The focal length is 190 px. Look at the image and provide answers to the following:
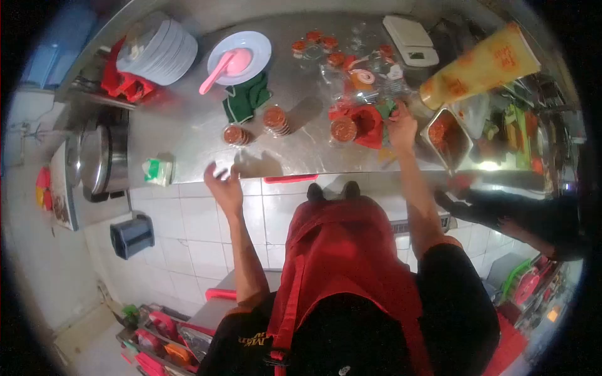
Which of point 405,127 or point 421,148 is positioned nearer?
point 405,127

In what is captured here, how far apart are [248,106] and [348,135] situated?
0.315 meters

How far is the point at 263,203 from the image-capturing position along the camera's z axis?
1501mm

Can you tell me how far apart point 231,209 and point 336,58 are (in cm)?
54.8

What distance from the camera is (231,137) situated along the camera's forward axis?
1.619 ft

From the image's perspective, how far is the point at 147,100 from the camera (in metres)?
0.570

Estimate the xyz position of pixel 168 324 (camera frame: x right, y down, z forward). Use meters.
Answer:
(-1.480, 1.565, 1.435)

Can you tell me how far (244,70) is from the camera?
528 millimetres

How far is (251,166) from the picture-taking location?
22.48 inches

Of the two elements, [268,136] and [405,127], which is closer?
[405,127]

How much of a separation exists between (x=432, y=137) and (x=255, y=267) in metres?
0.619

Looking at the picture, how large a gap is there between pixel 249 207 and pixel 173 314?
182.5 cm

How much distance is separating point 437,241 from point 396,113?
1.157 ft

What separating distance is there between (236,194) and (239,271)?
0.597ft

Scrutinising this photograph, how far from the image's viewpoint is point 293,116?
0.550m

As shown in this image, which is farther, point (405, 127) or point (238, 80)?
point (238, 80)

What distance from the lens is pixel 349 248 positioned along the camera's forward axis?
349 millimetres

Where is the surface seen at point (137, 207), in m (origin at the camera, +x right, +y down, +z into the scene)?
(-1.705, 0.201, 1.546)

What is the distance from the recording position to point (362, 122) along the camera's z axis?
509mm

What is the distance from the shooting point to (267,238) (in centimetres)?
150.8

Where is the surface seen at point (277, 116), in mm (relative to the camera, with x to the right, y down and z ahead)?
(-45, -164, 413)
